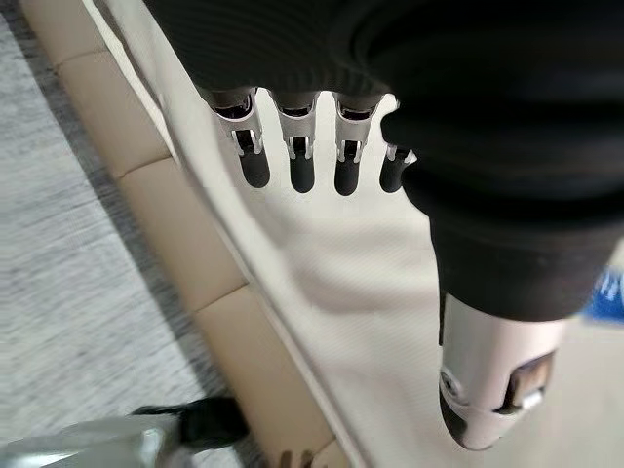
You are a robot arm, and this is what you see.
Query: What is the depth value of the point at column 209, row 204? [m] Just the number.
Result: 0.427
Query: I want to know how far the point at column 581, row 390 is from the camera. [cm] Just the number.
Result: 27.4
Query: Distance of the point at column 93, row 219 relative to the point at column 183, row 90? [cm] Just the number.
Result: 37.3
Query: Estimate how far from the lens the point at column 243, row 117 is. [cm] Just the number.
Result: 12.7
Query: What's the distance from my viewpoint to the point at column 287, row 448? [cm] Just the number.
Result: 37.5
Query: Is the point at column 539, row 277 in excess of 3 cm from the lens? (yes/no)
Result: yes
